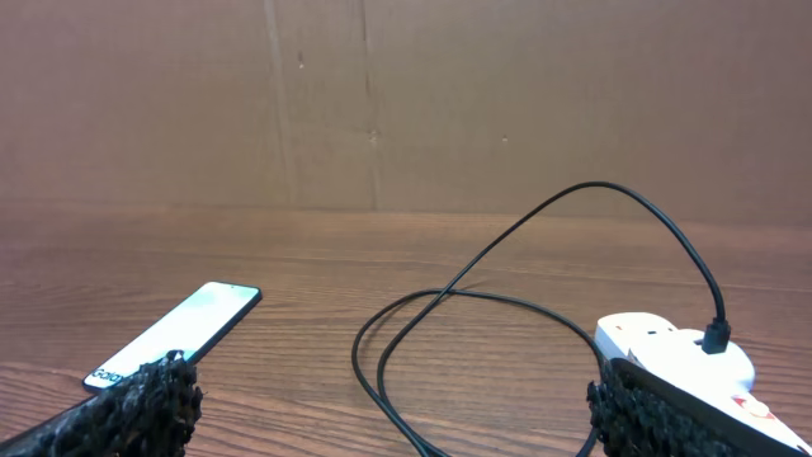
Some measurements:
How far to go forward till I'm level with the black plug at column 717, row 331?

Close to 14.1 cm.

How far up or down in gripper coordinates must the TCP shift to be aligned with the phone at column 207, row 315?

The up/down offset of the phone at column 207, row 315 from the tool axis, in gripper coordinates, is 18.3 cm down.

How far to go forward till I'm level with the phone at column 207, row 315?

Close to 26.7 cm.

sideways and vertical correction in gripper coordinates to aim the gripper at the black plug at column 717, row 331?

Move the gripper 20.3 cm right and 10.0 cm down.

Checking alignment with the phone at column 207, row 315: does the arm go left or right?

Should be left.

